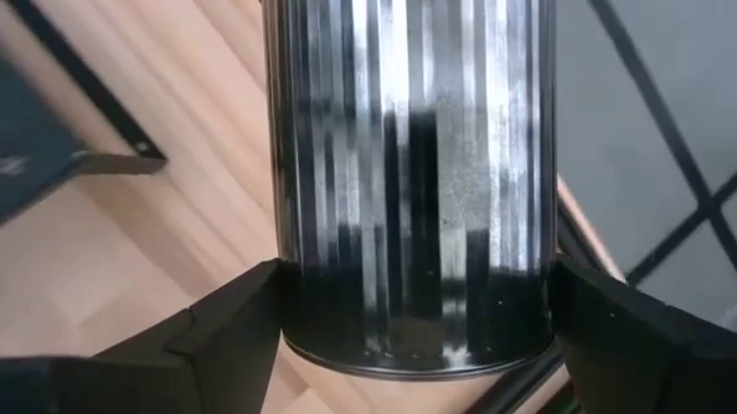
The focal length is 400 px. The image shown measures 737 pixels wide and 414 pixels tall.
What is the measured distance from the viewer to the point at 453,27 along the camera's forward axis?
79 mm

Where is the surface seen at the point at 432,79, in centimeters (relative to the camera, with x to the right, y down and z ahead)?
(1.3, -2.5, 7.9)

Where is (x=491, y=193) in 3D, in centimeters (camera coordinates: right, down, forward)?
(2.6, -0.3, 8.3)

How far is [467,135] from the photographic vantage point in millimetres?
81

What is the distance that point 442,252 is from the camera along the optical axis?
8.2 cm

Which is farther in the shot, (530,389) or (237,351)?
(530,389)

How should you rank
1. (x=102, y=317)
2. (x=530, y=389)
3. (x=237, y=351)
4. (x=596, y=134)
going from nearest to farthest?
(x=237, y=351) → (x=102, y=317) → (x=530, y=389) → (x=596, y=134)

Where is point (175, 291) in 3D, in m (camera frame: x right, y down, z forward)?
(-0.145, 0.064, 0.304)

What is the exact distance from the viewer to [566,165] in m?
1.440

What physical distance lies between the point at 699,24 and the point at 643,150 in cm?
55.3

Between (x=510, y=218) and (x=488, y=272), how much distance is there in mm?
12

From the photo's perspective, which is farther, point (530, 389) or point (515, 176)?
point (530, 389)

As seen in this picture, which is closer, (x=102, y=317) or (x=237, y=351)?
(x=237, y=351)

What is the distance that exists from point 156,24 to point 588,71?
153.6 cm

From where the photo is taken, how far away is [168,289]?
0.993ft

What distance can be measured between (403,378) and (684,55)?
200.3cm

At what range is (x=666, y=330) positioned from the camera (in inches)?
2.53

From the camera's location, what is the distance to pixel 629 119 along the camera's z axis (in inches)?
58.98

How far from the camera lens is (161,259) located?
30.1 cm

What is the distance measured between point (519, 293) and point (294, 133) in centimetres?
6.1

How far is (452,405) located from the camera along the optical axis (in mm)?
360

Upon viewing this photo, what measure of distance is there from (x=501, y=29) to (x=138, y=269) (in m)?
0.304

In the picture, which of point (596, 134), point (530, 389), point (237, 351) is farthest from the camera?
point (596, 134)
